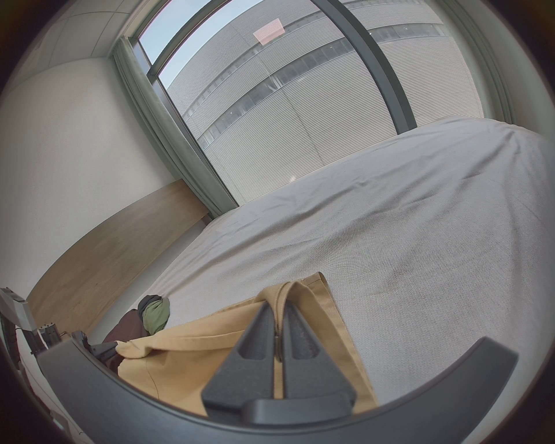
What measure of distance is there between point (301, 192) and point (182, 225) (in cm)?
93.6

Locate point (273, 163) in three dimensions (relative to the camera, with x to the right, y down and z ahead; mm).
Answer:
(-25, -428, 1049)

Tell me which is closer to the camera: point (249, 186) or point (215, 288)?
point (215, 288)

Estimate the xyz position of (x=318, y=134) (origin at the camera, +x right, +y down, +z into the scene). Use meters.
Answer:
(0.267, -0.573, 0.877)

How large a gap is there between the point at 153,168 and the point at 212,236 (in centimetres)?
90.4

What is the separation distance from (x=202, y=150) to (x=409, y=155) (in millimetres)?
1373

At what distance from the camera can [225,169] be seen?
1.166 meters

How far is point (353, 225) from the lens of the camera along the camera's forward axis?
26.0cm

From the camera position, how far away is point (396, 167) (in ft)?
1.131

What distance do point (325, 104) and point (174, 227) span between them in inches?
52.56

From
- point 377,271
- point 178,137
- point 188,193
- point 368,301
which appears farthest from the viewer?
point 188,193

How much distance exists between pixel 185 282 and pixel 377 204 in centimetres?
60.8

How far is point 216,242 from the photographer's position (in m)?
0.661

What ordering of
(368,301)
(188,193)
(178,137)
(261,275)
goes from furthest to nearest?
1. (188,193)
2. (178,137)
3. (261,275)
4. (368,301)

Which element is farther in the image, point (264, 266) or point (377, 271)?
point (264, 266)

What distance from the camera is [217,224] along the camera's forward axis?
1.031 metres

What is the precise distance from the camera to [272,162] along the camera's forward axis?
105.1 cm

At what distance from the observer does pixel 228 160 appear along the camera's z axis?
1.123 metres

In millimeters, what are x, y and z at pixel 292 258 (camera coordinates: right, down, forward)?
(28, 70, 281)

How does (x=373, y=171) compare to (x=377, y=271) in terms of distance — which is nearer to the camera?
(x=377, y=271)

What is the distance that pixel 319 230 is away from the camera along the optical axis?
1.021 ft

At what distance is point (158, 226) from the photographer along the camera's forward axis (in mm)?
878

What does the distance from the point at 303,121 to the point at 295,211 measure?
0.740 metres
